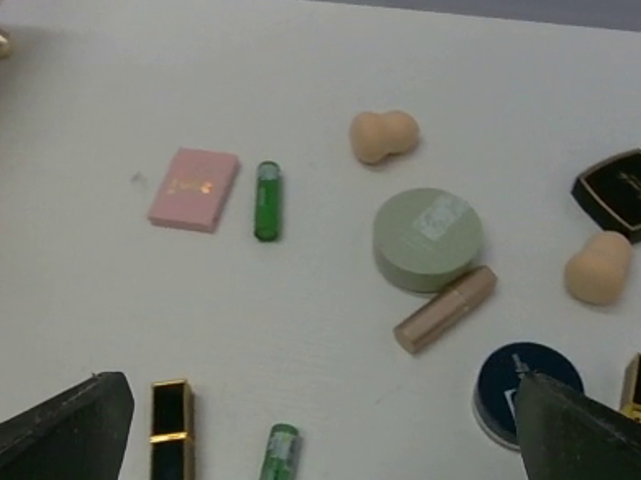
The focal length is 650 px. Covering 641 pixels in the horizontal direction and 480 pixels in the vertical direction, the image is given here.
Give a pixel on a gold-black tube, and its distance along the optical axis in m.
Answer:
[171,441], 0.374 m

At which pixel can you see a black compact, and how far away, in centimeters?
[633, 194], 47.1 centimeters

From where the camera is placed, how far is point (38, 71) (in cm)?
62.4

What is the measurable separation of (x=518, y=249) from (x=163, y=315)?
0.258 metres

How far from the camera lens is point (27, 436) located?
0.099 m

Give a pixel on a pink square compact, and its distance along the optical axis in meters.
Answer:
[194, 189], 0.510 meters

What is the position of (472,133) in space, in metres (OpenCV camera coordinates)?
(0.125, -0.086, 0.539)

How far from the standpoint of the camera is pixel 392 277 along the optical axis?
0.448 metres

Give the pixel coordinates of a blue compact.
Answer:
[510,384]

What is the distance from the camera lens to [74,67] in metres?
0.622

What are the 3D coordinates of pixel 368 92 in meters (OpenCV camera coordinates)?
(0.042, -0.127, 0.577)

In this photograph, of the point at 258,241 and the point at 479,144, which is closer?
the point at 258,241

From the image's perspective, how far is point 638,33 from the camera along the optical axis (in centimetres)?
60.4

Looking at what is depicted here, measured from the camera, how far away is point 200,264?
477 mm

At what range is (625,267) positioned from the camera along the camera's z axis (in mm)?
424

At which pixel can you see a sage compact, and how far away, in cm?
[428,236], 44.6 cm

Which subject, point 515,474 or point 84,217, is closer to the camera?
point 515,474

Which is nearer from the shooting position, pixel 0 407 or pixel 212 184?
pixel 0 407

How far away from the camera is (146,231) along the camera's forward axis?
498mm

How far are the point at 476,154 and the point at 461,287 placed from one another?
0.458 ft

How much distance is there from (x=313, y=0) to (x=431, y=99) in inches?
7.17

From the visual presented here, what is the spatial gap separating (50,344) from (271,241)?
173 mm

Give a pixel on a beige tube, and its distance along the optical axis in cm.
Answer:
[446, 310], 42.3 cm
